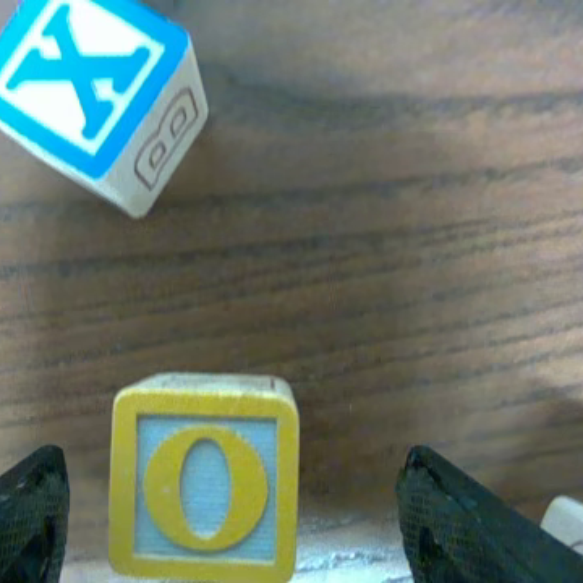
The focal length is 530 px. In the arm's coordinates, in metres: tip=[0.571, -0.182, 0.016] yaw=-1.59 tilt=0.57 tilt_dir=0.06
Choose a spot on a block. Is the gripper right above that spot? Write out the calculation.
Block: at (204, 426)
Spot straight below the gripper: (224, 478)
Error right in the image ≈ -0.002 m
Error up in the image ≈ 0.011 m
Image right, in the arm's axes = (cos(yaw), sin(yaw)) = (cos(-1.59), sin(-1.59)) = (-0.019, -1.000)
Image up, in the arm's axes = (-sin(yaw), cos(yaw)) = (1.000, -0.019)
Move = error right × image right + error up × image up = -0.002 × (-0.019, -1.000) + 0.011 × (1.000, -0.019) = (0.011, 0.002) m
New position = tip + move = (0.571, -0.182) + (0.011, 0.002) = (0.582, -0.180) m
Distance to move = √(0.011² + 0.002²) = 0.011 m
Lined up (within 0.02 m)? 0.011 < 0.02, so yes
